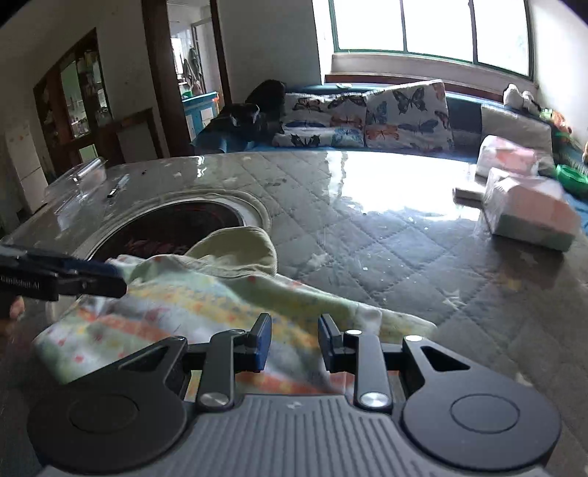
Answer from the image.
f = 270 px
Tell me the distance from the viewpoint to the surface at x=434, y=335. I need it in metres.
0.173
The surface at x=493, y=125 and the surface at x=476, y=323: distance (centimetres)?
187.7
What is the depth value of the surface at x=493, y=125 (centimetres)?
130.7
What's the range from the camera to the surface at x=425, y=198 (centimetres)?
33.2
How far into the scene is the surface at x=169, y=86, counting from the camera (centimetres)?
213.9
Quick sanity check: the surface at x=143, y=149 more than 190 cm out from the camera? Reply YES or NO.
YES
